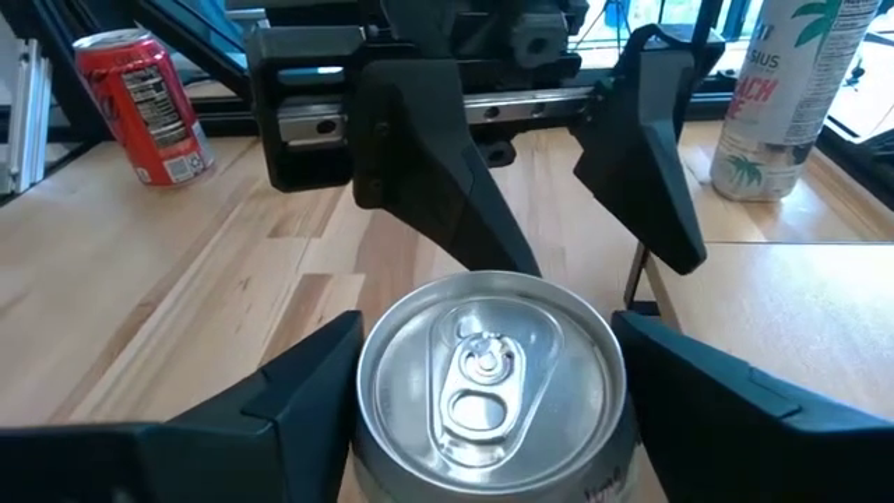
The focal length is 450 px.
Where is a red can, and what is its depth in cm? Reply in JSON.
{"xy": [140, 104], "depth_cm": 36.1}
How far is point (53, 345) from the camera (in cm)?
27.4
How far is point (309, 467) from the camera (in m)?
0.07
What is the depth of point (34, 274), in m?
0.33
